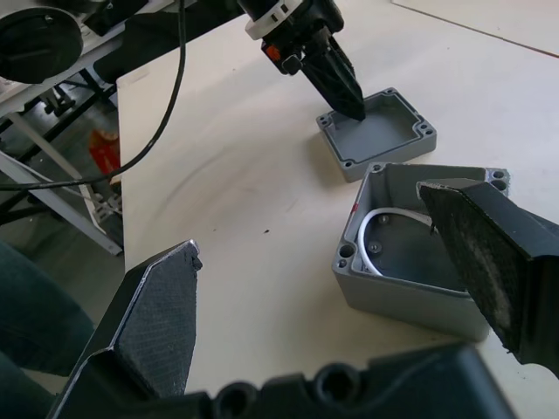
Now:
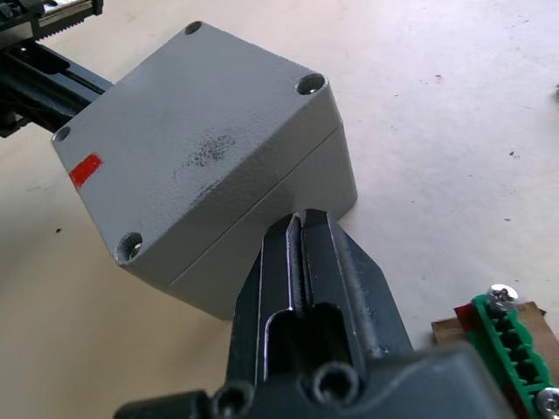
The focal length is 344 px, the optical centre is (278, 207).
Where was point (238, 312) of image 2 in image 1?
on the gripper
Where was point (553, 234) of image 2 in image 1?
out of view
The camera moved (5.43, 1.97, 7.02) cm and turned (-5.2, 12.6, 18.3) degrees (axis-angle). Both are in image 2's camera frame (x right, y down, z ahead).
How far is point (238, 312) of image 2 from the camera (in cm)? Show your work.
In image 1: it moves with the camera, so can't triangulate
Depth ≈ 6.8 cm
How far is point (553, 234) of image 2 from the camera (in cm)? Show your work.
In image 1: out of view, so can't triangulate
Depth ≈ 10.9 cm
